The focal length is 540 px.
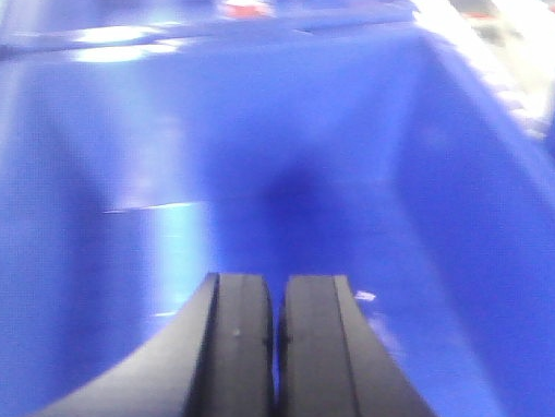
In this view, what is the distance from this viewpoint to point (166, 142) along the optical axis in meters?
0.48

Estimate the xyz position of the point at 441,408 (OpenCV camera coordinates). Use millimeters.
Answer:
(117, 143, 399)

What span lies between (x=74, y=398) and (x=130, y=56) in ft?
1.26

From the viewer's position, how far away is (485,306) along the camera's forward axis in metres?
0.41

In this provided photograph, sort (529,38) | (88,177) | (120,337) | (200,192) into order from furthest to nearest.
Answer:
1. (529,38)
2. (200,192)
3. (88,177)
4. (120,337)

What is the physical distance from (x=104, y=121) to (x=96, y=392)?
1.330ft

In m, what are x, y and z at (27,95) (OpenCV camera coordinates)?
(-0.184, -0.083, 0.389)

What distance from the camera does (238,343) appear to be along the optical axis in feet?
0.31

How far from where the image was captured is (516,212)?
14.04 inches

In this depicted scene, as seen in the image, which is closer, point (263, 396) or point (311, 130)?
point (263, 396)

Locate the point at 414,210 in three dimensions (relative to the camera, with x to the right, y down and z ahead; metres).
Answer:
(0.127, 0.001, 0.505)

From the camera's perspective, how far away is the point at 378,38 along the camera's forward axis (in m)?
0.45

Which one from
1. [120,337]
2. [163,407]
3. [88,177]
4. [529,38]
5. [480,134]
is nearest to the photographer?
[163,407]

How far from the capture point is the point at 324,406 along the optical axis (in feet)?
0.26

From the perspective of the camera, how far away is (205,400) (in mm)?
84

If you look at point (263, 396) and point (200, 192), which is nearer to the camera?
point (263, 396)

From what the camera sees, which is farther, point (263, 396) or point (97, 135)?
point (97, 135)

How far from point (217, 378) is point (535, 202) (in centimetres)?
30.0

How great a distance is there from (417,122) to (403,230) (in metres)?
0.10

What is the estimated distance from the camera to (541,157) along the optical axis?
1.135ft

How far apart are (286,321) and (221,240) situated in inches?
16.01

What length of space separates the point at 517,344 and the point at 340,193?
0.733ft

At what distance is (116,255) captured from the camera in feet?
1.59
